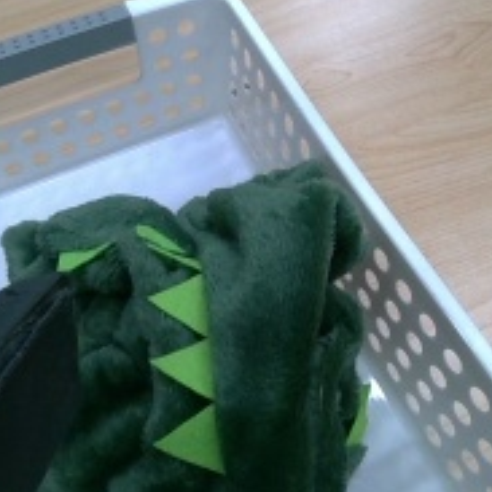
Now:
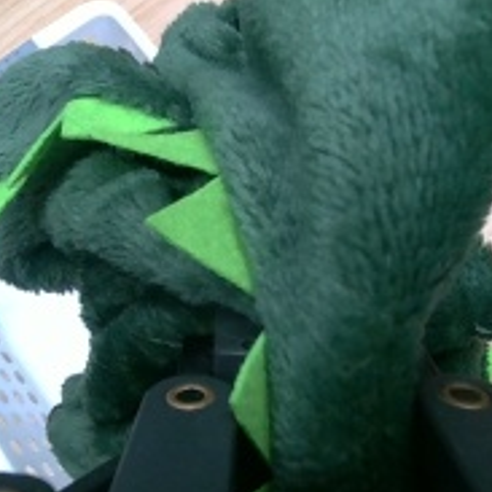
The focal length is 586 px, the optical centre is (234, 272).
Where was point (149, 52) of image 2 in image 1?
[258, 41]
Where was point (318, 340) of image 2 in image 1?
moved
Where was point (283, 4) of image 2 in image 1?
moved
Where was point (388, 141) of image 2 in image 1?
moved
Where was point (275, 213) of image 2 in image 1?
moved
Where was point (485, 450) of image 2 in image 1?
on the gripper
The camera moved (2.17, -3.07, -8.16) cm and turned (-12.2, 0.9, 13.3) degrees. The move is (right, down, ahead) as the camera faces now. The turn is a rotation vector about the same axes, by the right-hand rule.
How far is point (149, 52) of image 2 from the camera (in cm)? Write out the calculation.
In image 1: (258, 41)
Lens distortion: small
With the camera's turn undone = (258, 41) rotated by (12.2, -0.9, -13.3) degrees = (175, -116)
Disparity in y = -116 - 52 = -168 px
Pixels from centre = -116 - 272 = -388 px
Depth = (focal length · move down - pixels from centre · move ahead) / disparity = (586 · (-3.07) - (-388) · (-8.16)) / (-168) = (-1799.02 - 3166.08) / (-168) = -4965.1 / (-168) = 29.6 cm
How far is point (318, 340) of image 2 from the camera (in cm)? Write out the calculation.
In image 1: it moved, so can't triangulate
Estimated depth ≈ 6.6 cm
